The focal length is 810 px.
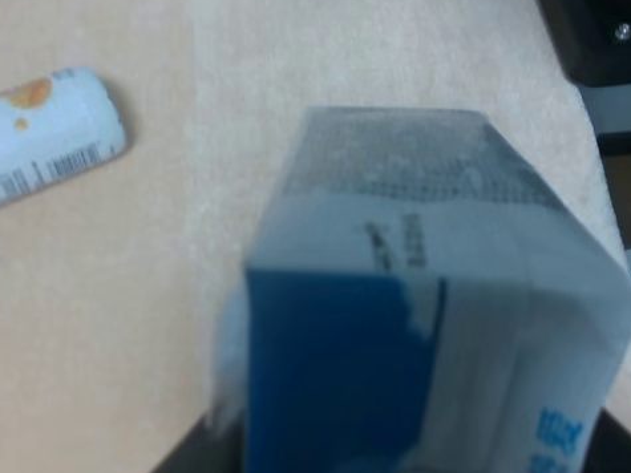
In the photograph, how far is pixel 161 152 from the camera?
43.4 centimetres

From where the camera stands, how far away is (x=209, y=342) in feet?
1.287

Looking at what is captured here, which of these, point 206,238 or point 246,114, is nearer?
point 206,238

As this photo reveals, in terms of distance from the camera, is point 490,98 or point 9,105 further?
point 490,98

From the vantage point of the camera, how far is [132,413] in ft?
1.232

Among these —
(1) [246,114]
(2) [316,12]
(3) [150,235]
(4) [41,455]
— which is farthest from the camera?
(2) [316,12]

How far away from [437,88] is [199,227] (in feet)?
0.527

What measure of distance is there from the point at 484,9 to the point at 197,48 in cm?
17.7

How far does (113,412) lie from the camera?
375mm

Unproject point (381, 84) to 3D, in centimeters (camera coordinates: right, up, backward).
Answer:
(3.8, 8.8, -46.3)

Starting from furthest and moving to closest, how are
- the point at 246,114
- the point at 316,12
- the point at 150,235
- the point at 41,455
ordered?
the point at 316,12 > the point at 246,114 > the point at 150,235 > the point at 41,455

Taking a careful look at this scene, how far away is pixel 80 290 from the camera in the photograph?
15.68 inches

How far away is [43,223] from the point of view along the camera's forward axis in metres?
0.411

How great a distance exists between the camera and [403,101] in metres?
0.459

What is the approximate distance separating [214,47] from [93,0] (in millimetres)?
78

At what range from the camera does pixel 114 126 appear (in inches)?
15.86

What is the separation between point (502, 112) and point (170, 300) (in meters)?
0.215

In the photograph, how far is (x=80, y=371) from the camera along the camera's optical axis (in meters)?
0.382

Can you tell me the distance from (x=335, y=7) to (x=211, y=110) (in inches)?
4.15

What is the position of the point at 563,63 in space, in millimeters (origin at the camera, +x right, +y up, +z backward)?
(146, 102, -468)

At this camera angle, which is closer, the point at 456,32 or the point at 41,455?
the point at 41,455

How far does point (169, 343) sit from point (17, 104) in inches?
5.20

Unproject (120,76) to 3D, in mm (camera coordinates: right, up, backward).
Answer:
(-109, 89, -455)
